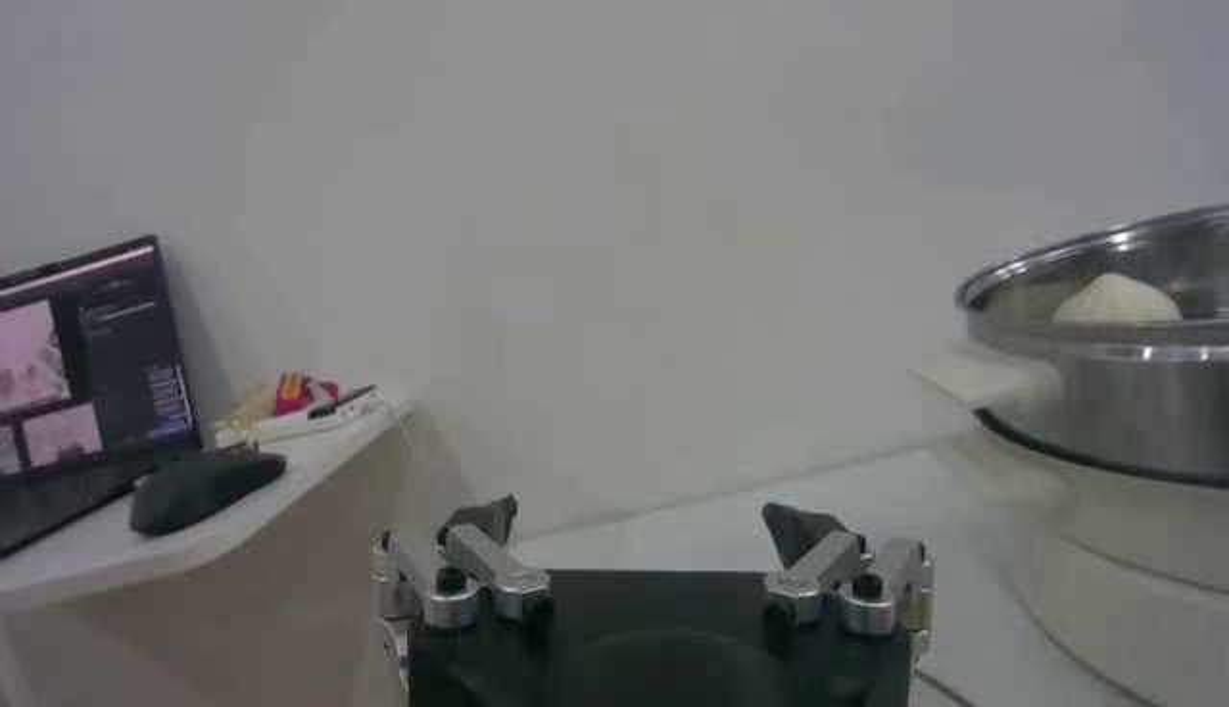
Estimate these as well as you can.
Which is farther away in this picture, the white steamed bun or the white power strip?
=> the white power strip
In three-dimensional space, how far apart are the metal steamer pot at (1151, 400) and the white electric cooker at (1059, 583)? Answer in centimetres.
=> 14.3 cm
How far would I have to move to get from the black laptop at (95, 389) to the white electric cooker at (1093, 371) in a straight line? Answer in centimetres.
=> 95.3 cm
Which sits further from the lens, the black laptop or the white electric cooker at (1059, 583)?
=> the black laptop
